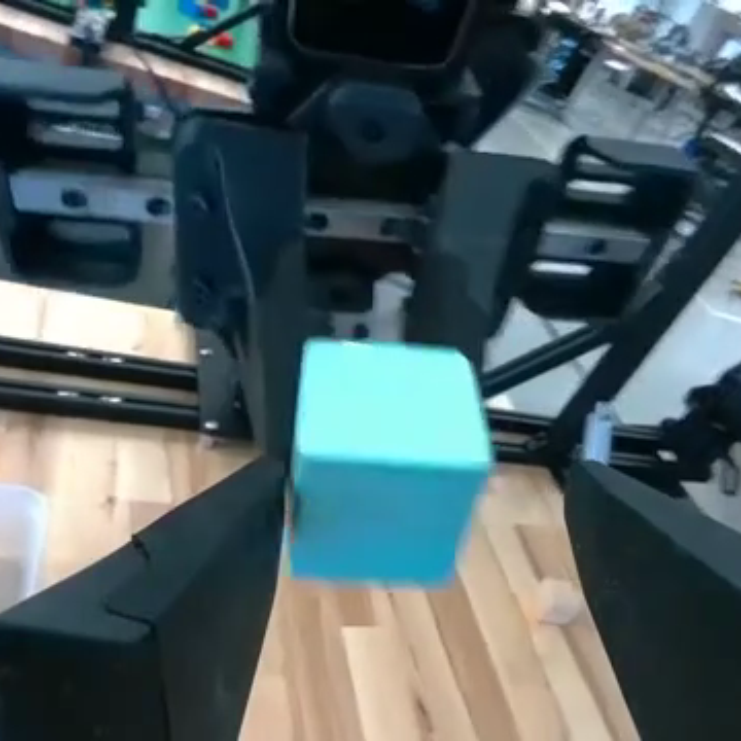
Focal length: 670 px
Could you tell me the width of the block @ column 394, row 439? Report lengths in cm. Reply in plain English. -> The true width of the block @ column 394, row 439 is 3.0 centimetres.
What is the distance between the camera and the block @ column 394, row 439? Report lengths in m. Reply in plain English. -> The distance from the camera to the block @ column 394, row 439 is 0.103 metres.
